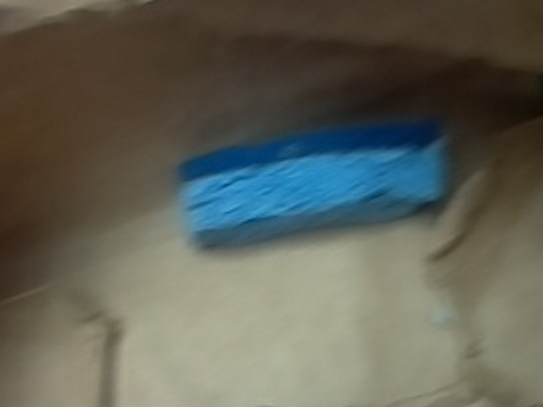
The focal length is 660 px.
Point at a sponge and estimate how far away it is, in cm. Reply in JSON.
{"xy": [340, 176], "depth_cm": 16.7}
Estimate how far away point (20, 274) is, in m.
0.207
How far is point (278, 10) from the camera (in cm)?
14.3
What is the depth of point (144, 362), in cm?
19.5
